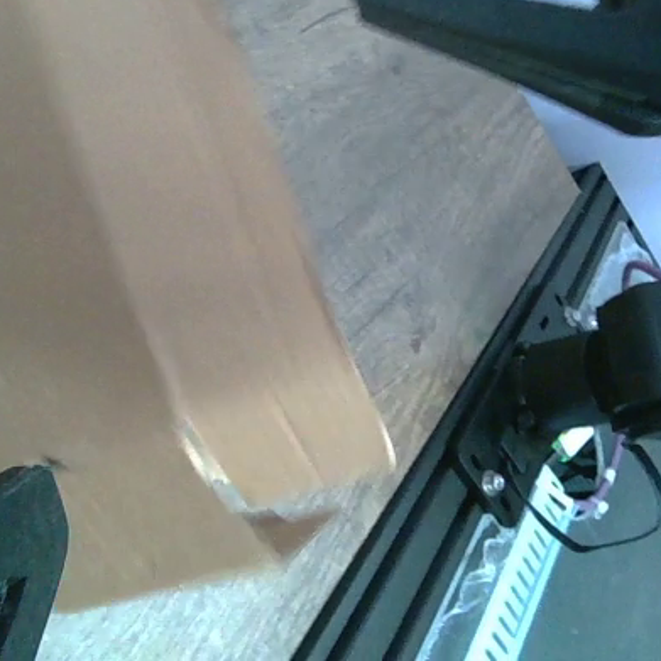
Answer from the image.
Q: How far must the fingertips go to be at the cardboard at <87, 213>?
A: 113 mm
